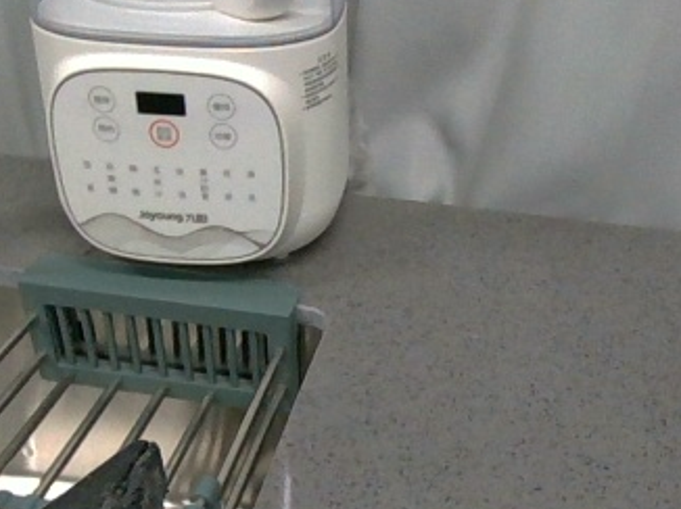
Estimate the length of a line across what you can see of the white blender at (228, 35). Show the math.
Physical size ≈ 19.3 cm
Edges: (34, 35), (345, 35)
Size in pixels = 345 − 34 = 311 px
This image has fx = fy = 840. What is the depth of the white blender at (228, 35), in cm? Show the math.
Depth = focal length × physical size / size in pixels = 840 × 19.3 / 311 = 52.1 cm
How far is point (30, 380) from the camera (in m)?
0.606
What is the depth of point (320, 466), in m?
0.444
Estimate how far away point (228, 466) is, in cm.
48.5
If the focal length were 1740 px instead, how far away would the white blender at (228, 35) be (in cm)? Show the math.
Depth = focal length × physical size / size in pixels = 1740 × 19.3 / 311 = 108.0 cm
